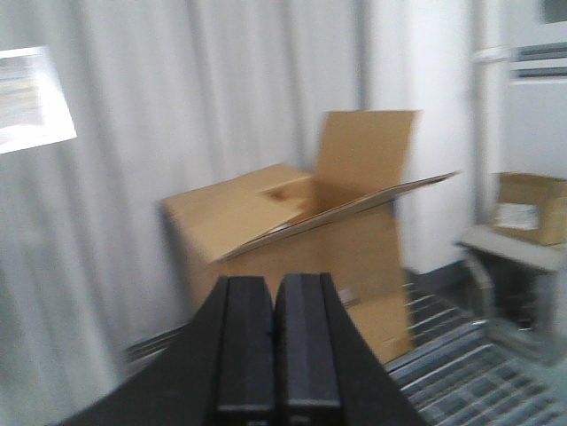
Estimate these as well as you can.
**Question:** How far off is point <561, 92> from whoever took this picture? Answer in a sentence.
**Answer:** From where the picture was taken, point <561, 92> is about 1.30 m away.

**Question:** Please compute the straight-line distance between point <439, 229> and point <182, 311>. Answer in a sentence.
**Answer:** The vector from point <439, 229> to point <182, 311> has a length of 1.06 m.

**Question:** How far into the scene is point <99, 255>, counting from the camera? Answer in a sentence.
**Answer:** Seen from the camera, point <99, 255> lies at a depth of 1.43 m.

